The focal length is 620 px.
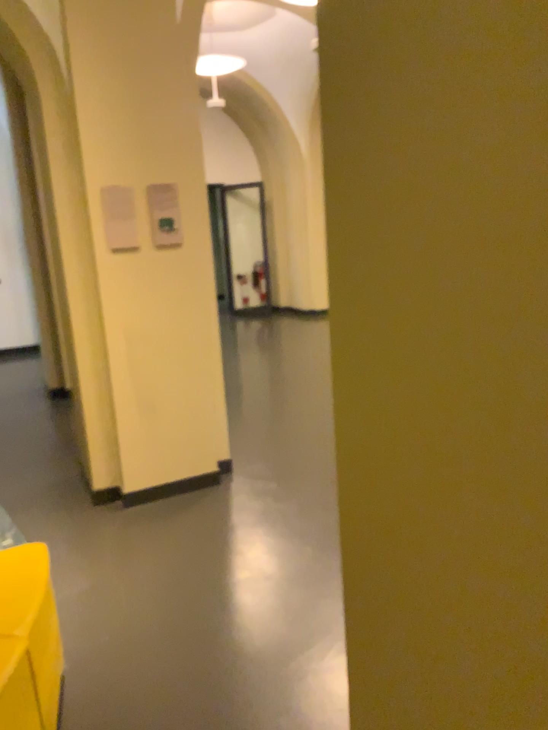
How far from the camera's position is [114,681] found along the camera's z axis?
6.77ft

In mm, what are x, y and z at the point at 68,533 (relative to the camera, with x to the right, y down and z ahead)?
(-1032, 892, 3117)

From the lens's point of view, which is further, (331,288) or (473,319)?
(331,288)

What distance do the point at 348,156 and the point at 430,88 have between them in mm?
138

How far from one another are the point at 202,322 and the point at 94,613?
1.63 meters

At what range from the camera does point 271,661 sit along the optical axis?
6.88 feet

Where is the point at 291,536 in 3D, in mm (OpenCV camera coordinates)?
(87, 852, 2932)

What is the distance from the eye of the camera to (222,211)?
3.51m

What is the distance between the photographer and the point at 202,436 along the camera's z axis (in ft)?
11.6

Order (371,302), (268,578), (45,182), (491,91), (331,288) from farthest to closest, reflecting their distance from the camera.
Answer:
1. (45,182)
2. (268,578)
3. (331,288)
4. (371,302)
5. (491,91)

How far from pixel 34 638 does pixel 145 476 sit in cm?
173

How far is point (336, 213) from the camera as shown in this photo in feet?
2.16

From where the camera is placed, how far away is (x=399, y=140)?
540 millimetres

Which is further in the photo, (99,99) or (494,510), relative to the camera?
(99,99)

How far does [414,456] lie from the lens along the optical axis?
1.95 ft

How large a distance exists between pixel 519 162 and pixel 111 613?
96.7 inches

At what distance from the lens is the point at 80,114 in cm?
302

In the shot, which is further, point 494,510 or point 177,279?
point 177,279

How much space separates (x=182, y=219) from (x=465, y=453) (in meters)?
2.90

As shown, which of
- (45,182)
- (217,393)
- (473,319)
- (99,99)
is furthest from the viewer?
(217,393)

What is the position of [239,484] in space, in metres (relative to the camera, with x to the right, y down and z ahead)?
(-0.19, 0.74, 3.58)

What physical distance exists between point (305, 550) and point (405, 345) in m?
2.39

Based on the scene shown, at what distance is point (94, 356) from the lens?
10.8 feet
